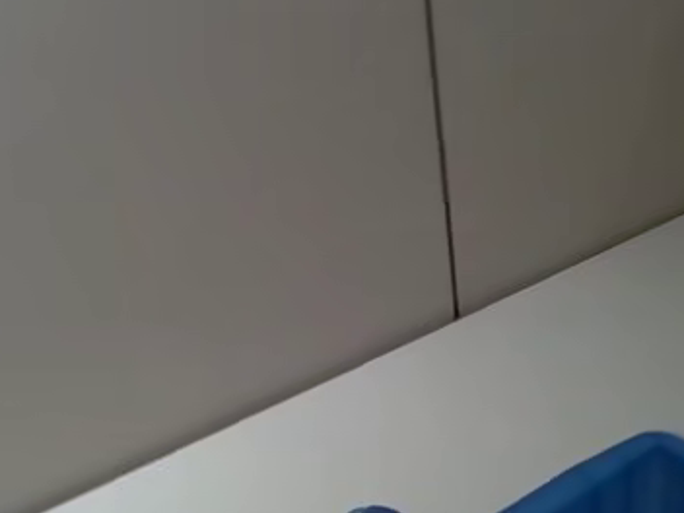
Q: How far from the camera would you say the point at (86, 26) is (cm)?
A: 41 cm
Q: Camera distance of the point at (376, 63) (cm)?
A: 51 cm
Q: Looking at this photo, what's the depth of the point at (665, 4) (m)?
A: 0.65 m
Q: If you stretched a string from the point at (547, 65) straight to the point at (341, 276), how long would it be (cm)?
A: 24 cm
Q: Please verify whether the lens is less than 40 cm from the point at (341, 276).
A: No
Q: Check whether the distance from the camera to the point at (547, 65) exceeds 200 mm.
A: Yes
